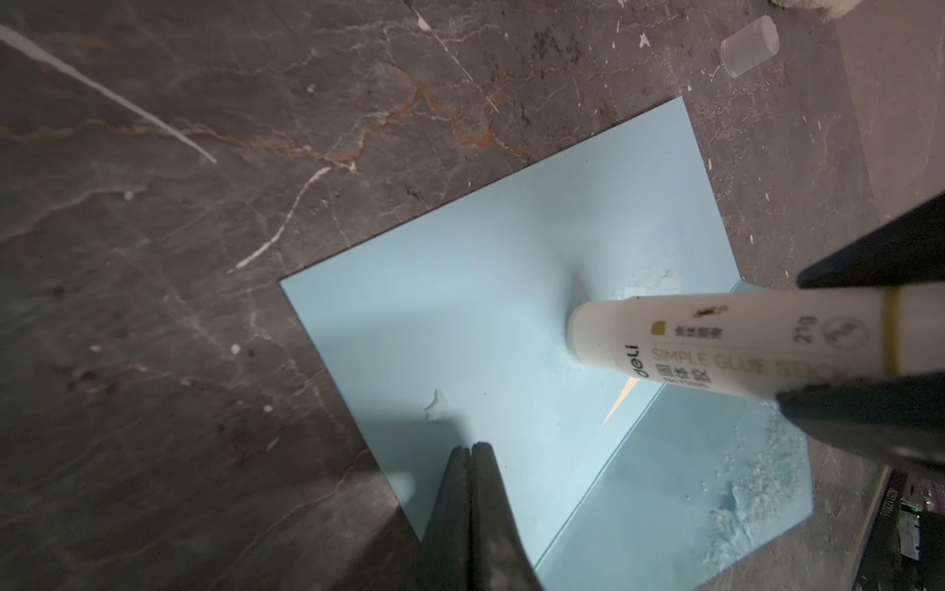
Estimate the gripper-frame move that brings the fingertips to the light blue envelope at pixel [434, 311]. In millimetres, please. left by 10, up by 36, forward by 23
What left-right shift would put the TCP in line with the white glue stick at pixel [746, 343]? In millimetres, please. right by 63
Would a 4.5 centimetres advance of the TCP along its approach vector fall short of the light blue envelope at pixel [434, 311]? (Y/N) N
